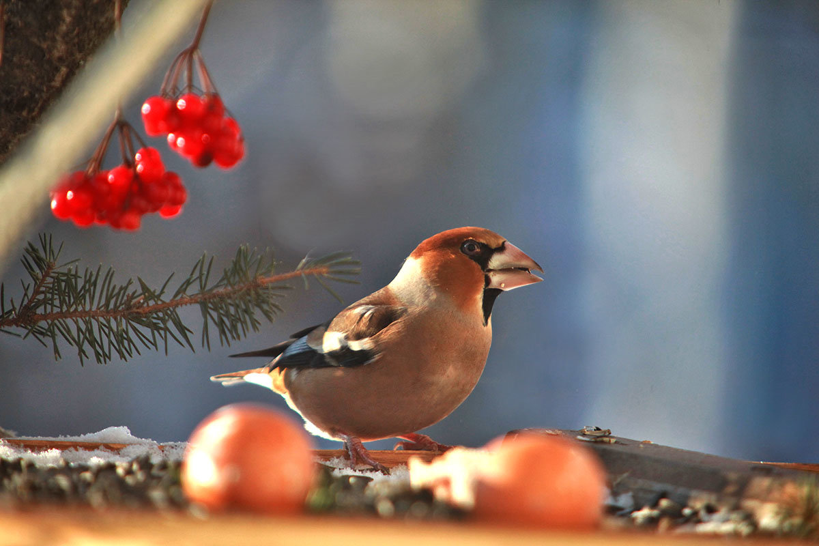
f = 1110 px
The distance from the camera to the red berry cluster at x=119, y=193 is 39.3 centimeters.
The z-distance from the camera to the point at x=447, y=289 is 46.4 centimeters.
Of the point at x=205, y=152 and the point at x=500, y=258, nearest the camera position is the point at x=205, y=152.
From the point at x=378, y=418 to the red berry cluster at x=119, y=193 it is 13.7 centimeters.
The photo places the point at x=378, y=418 at a depth of 44.9 centimeters.
Measured in 3D, the distance from the point at x=205, y=152 to the point at x=500, y=258 is 14.3 centimeters.
